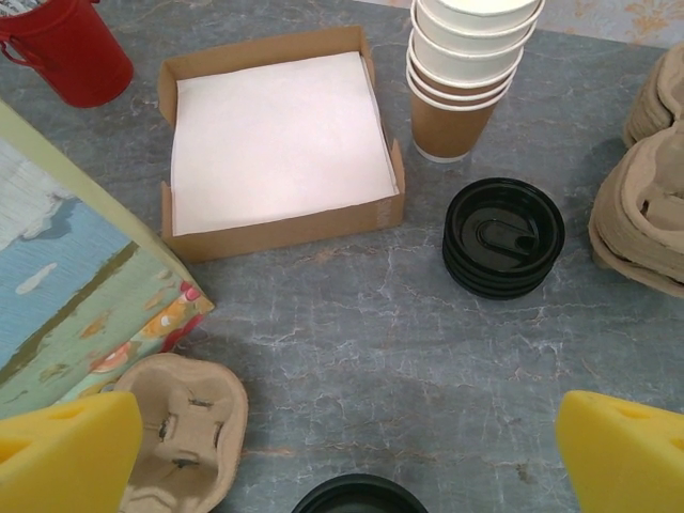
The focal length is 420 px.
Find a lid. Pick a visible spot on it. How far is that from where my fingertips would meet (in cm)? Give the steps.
Where the fingertips would meet: pixel (347, 410), depth ≈ 9.3 cm
Lid: pixel (504, 227), depth ≈ 34.3 cm
Ahead = object depth − fingertip depth = 34.3 − 9.3 = 25.0 cm
Right of the fingertips ≈ 13.0 cm
Down from the fingertips ≈ -5.6 cm
Distance = √(ahead² + right² + down²) = √(25.0² + 13.0² + (-5.6)²) = 28.7 cm
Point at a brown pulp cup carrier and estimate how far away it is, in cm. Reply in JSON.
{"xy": [190, 400], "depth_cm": 34.3}
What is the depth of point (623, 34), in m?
0.468
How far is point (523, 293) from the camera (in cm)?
33.6
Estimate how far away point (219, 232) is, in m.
0.347
